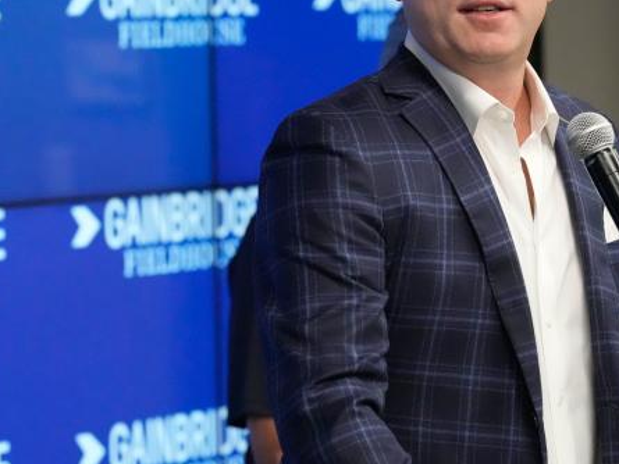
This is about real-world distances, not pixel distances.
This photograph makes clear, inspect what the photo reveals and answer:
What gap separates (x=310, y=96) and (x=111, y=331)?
79 cm

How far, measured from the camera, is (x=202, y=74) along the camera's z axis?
6.50 m

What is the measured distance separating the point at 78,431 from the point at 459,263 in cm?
266

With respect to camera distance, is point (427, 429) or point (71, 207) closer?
point (427, 429)

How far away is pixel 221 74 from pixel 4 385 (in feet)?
2.79

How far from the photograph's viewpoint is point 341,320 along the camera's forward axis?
136 inches

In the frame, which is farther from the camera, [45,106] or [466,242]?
[45,106]

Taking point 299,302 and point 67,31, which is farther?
point 67,31

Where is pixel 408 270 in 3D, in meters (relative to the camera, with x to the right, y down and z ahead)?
(0.10, 0.04, 3.57)

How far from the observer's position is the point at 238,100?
21.7 feet

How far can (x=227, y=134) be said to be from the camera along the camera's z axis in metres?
6.59

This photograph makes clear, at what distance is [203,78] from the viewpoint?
6503 millimetres

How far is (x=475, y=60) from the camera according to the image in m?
3.66

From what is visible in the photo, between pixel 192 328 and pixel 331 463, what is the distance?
3105 millimetres

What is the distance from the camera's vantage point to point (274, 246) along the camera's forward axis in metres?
3.58

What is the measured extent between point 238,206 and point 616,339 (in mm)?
2866

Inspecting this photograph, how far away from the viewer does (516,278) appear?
143 inches

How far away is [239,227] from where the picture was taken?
260 inches

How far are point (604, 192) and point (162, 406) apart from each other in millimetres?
3079

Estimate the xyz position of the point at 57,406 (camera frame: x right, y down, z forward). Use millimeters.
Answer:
(-422, 293, 6119)

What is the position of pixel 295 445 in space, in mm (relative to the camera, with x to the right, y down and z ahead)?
(-13, 202, 3459)
